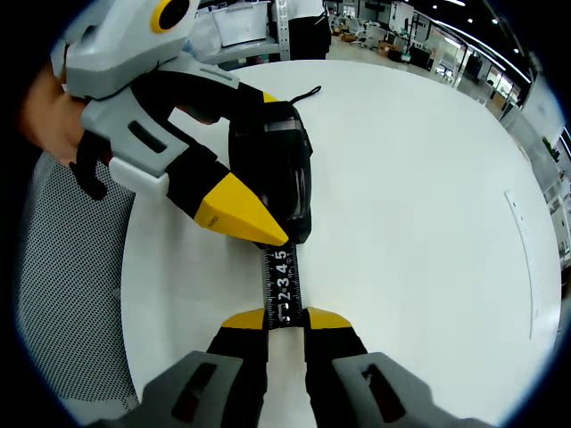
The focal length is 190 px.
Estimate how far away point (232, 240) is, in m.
0.150
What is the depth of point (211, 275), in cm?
13.8
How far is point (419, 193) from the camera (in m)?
0.162
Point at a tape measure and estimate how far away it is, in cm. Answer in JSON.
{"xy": [282, 292], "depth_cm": 11.6}
